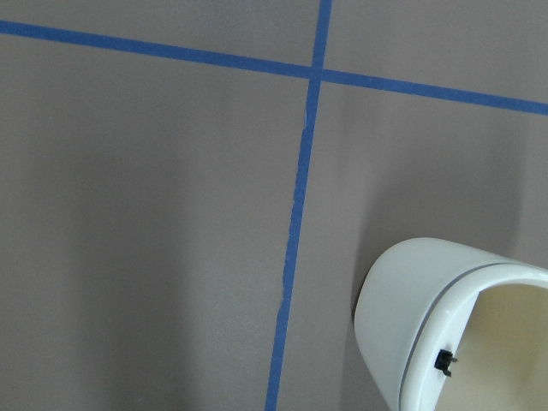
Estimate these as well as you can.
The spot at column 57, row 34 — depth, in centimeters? ~31.2 centimeters
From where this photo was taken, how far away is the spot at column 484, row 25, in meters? ~0.340 meters
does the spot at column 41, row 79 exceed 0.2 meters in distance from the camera yep
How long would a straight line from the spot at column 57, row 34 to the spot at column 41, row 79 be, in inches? ~1.5 inches
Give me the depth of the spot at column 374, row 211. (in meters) ~0.348 meters
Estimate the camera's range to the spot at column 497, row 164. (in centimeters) ~35.3 centimeters
